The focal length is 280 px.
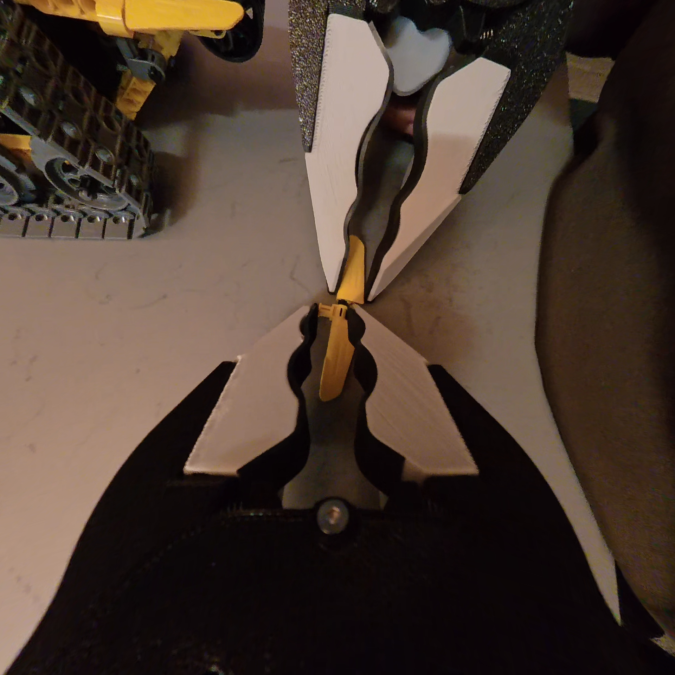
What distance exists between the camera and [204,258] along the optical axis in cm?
15.4

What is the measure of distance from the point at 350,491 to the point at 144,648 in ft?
0.352

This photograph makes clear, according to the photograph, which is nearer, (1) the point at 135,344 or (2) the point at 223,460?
(2) the point at 223,460

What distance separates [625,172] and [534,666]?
8.48 inches

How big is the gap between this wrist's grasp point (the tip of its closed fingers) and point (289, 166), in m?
0.098

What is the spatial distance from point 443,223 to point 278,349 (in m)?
0.139

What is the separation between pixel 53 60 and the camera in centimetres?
10.0

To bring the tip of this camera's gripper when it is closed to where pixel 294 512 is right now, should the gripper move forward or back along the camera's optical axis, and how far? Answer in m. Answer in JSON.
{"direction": "back", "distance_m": 0.100}

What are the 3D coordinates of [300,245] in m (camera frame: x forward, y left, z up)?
(0.163, 0.021, 0.053)

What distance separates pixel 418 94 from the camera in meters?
0.145

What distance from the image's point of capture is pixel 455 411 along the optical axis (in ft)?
0.257

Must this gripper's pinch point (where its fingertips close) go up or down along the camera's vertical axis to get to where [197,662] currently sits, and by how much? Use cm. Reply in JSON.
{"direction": "down", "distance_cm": 5.7}

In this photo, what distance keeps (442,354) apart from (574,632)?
4.90 inches

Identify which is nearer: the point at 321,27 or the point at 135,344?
the point at 321,27

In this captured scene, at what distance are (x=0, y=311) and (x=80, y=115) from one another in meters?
0.100

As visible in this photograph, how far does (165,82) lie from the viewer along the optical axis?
0.177 m

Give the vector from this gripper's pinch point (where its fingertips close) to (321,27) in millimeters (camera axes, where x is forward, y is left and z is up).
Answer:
(-56, 6, 92)

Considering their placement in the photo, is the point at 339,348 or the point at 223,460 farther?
the point at 339,348

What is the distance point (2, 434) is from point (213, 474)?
0.135 metres

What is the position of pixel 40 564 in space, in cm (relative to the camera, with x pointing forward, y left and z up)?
(11.6, 12.1, -9.2)

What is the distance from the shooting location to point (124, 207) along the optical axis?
0.142m

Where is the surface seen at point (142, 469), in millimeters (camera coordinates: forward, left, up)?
(63, 44, -30)

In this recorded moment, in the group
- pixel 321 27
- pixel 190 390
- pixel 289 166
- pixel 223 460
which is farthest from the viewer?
pixel 289 166

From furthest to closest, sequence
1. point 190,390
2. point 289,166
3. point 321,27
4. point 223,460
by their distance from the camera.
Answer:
point 289,166 → point 190,390 → point 321,27 → point 223,460

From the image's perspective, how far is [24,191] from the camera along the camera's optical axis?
0.135 m

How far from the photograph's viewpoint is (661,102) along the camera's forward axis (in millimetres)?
138

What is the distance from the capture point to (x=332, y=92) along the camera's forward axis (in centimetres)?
10.5
